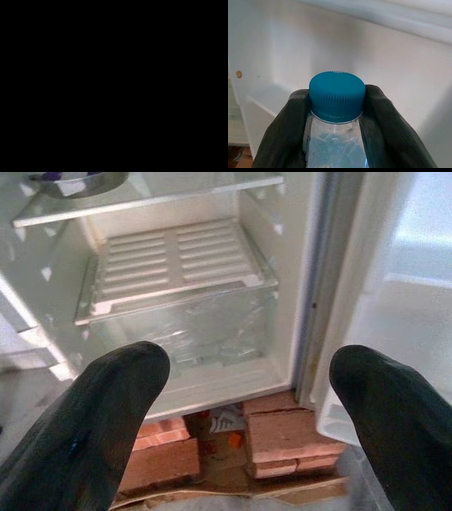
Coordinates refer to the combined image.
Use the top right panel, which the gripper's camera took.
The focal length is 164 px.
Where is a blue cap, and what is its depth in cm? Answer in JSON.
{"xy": [336, 96], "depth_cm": 7.4}
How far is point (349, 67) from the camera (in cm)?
22.0
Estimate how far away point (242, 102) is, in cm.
31.1
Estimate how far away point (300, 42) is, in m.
0.250
